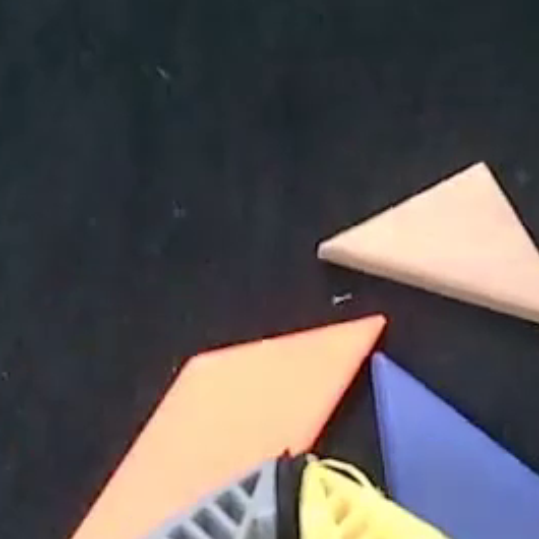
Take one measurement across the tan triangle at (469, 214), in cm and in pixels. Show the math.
Real span ≈ 2.5 cm
Endpoints: (445, 295), (484, 164)
Apparent span = √((484 − 445)² + (295 − 164)²) = 137 px
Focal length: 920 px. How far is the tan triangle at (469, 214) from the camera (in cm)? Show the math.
Depth = focal length × real span / apparent span = 920 × 2.5 / 137 = 16.8 cm
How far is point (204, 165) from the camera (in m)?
0.172
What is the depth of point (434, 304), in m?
0.170
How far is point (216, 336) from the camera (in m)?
0.166
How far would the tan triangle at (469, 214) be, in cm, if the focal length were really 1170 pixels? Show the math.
Depth = focal length × real span / apparent span = 1170 × 2.5 / 137 = 21.4 cm
